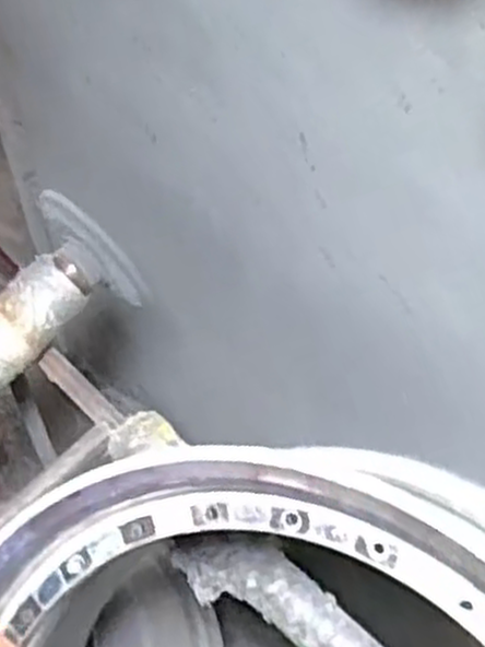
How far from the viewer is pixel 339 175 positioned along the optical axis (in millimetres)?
667

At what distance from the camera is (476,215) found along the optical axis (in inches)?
23.75

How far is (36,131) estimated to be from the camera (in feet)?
3.175

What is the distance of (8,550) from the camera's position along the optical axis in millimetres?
494

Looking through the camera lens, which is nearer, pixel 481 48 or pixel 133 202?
pixel 481 48

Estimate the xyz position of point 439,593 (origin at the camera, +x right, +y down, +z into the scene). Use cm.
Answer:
(9.5, 13.1, 45.0)

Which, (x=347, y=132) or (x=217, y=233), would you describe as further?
(x=217, y=233)

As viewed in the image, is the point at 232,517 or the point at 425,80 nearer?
the point at 232,517

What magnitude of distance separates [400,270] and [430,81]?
0.679ft

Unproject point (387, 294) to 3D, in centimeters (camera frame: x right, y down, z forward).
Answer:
(12.1, -2.6, 74.2)

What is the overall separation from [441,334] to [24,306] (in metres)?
0.345

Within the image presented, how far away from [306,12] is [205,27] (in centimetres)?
10.0

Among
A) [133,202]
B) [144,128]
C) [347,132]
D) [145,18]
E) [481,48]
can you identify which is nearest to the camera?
[481,48]

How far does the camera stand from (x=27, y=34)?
0.840 metres

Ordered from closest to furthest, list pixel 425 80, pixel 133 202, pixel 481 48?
pixel 481 48, pixel 425 80, pixel 133 202

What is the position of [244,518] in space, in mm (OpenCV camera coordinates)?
(0, 105, 483)

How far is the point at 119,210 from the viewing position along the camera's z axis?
0.919 m

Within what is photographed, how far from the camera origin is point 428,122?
1.849 feet

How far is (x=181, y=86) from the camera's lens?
72.6 centimetres

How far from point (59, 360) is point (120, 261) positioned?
0.326 feet

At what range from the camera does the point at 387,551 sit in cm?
45.7

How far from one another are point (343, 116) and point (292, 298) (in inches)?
9.88

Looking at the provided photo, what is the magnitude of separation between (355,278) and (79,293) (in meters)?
0.238
